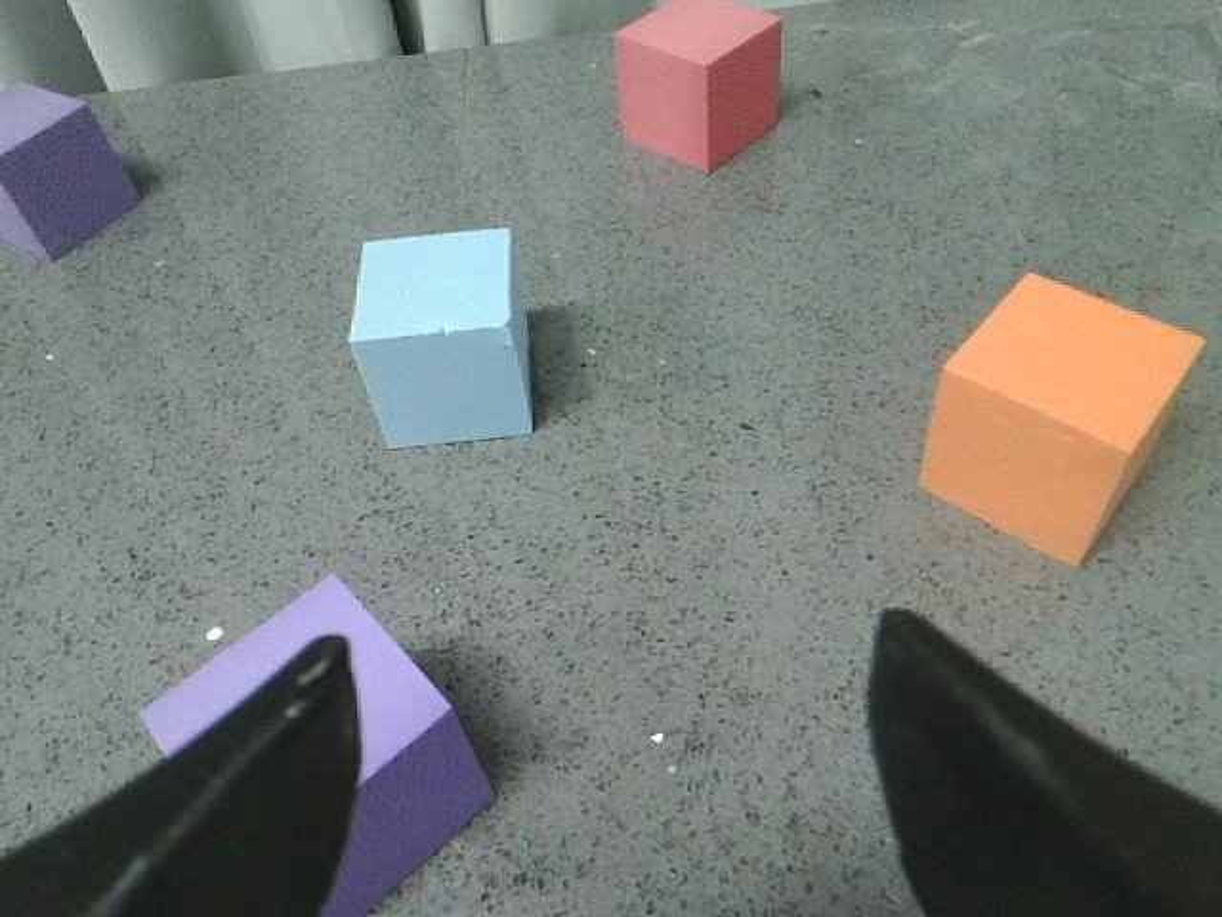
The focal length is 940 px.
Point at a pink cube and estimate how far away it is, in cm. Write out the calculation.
Position in the image: (697, 58)
Edge pixels: (619, 85), (778, 85)
Size in pixels = 778 - 619 = 159 px
Physical size ≈ 8.4 cm
Distance from the camera = focal length · physical size / size in pixels = 940 · 8.4 / 159 = 49.7 cm
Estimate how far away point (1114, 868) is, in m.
0.065
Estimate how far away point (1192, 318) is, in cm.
39.2
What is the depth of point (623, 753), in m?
0.292
